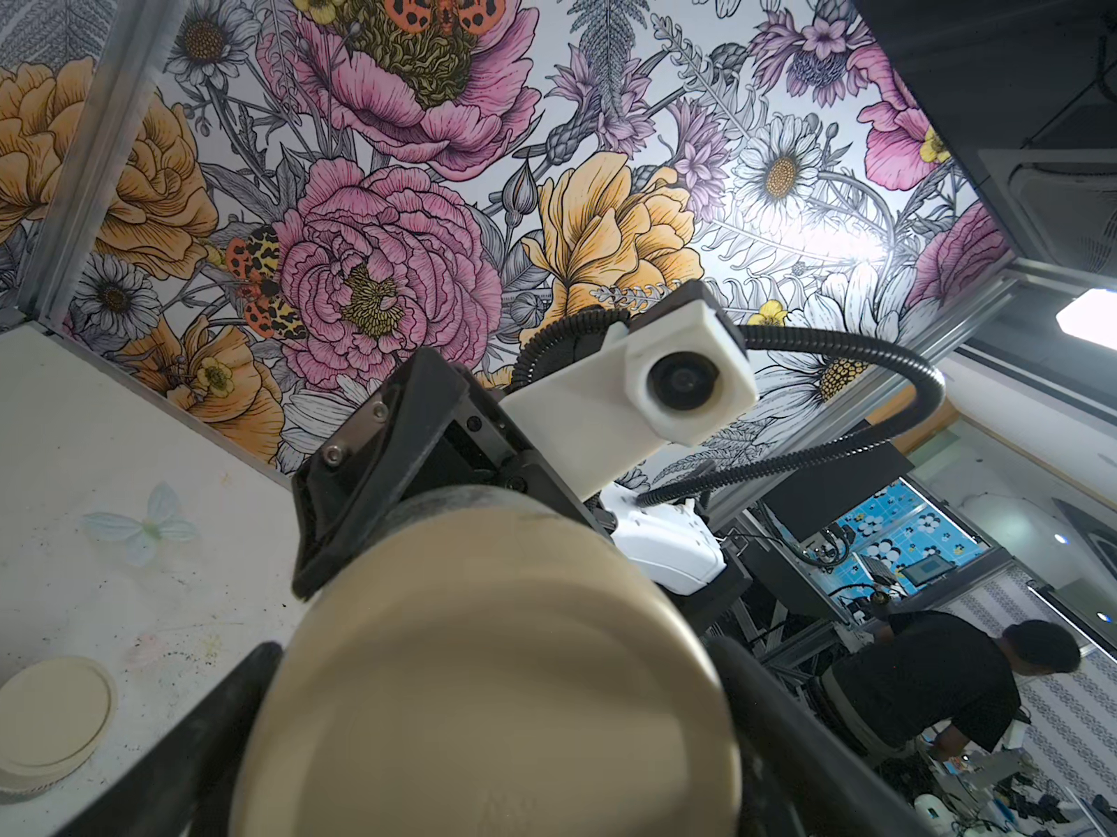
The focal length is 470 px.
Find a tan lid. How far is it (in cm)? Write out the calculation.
Position in the image: (50, 713)
Opposite edges: (2, 686), (80, 764)
Span in pixels = sqrt((80 - 2)^2 + (764 - 686)^2) = 110 px
Real span: about 7.7 cm
Depth = focal length * real span / span in pixels = 470 * 7.7 / 110 = 32.9 cm
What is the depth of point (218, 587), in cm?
57.5
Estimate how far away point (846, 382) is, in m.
0.75
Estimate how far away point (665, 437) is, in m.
0.16
